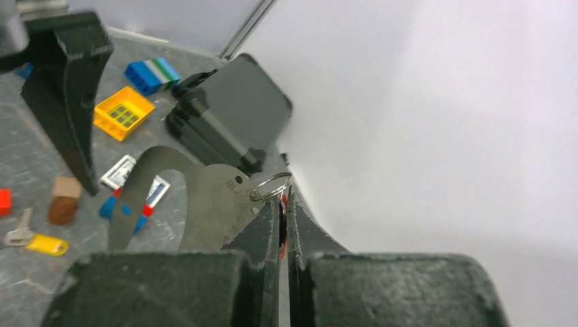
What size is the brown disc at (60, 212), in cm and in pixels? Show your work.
True size ≈ 4.0 cm
Edge pixels: (57, 224), (66, 197)
Size in pixels = sqrt((66 - 57)^2 + (224 - 197)^2) = 28 px
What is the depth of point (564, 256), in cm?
52.9
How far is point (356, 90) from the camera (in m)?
0.741
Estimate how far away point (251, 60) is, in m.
0.791
